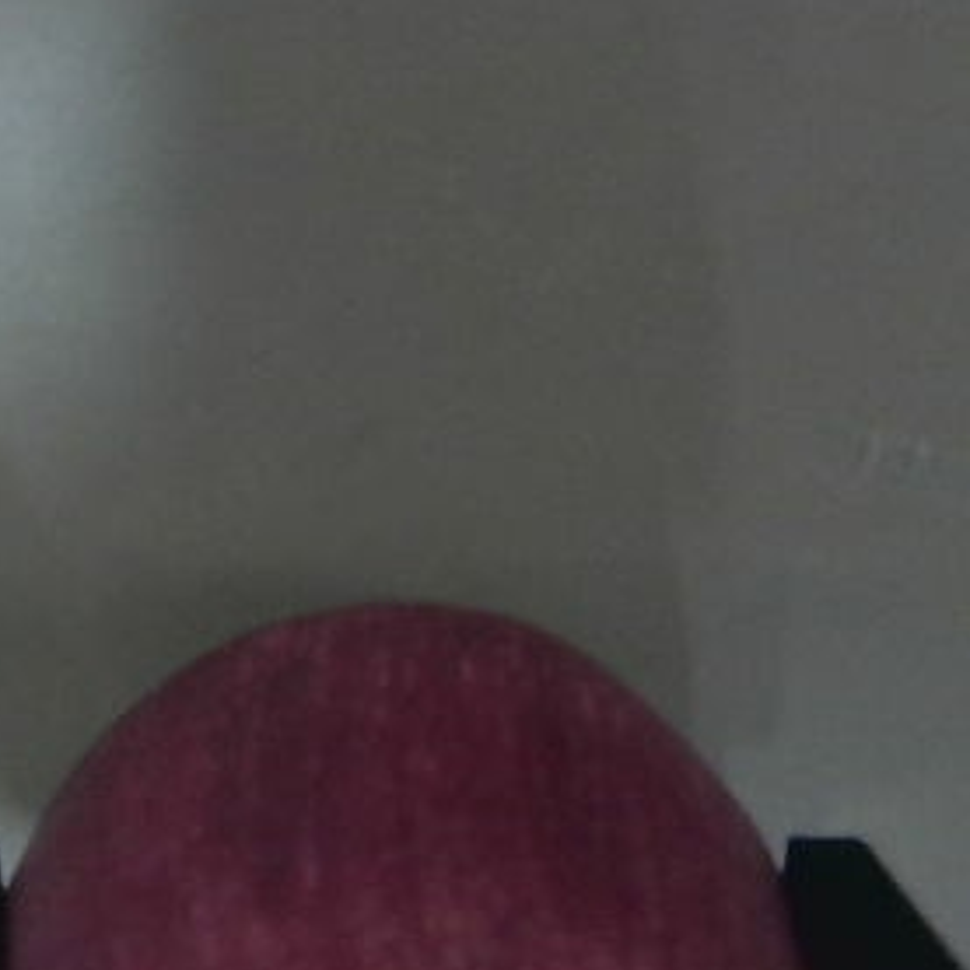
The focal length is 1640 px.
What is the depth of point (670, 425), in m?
0.167
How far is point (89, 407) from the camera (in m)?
0.166
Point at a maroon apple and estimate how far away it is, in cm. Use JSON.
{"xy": [386, 898], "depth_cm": 12.7}
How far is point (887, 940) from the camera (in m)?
0.132
